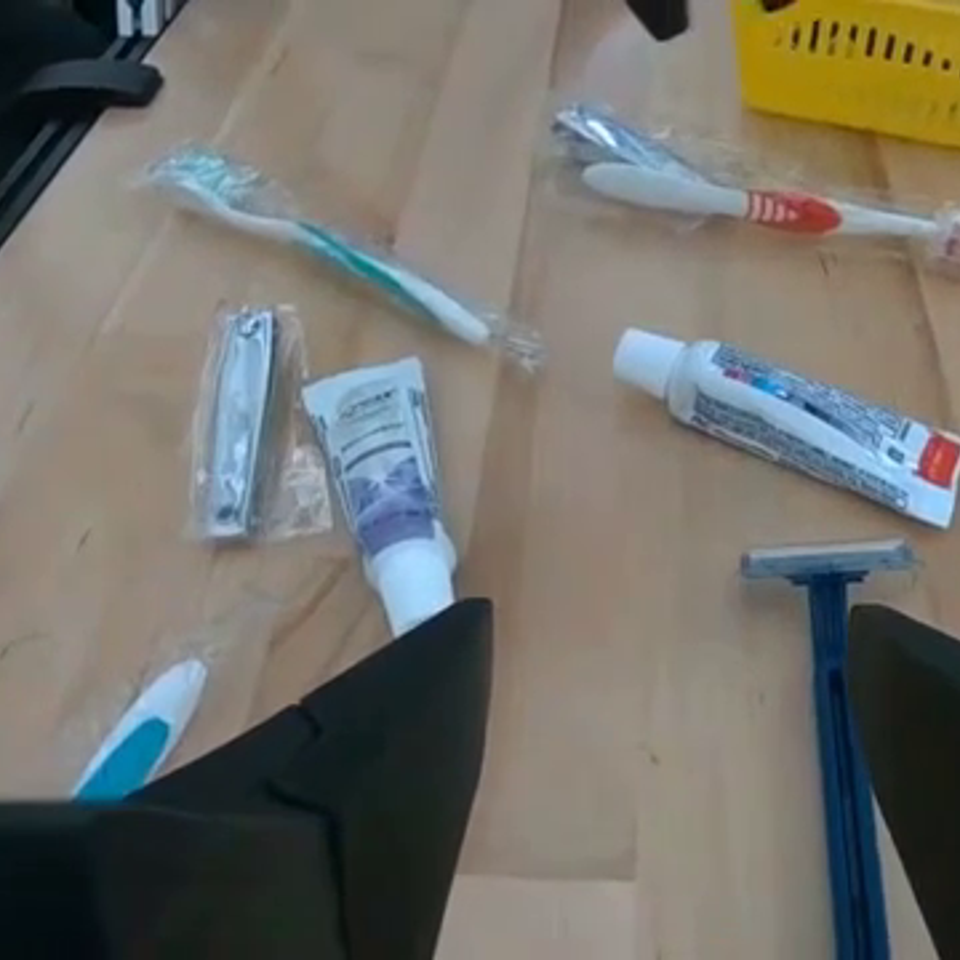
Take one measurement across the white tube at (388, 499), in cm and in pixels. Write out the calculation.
True size ≈ 2.4 cm
Endpoints: (345, 510), (438, 487)
Size in the image = √((438 - 345)² + (510 - 487)²) = 96 px
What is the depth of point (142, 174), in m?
0.344
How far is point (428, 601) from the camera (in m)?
0.200
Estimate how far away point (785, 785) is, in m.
0.191
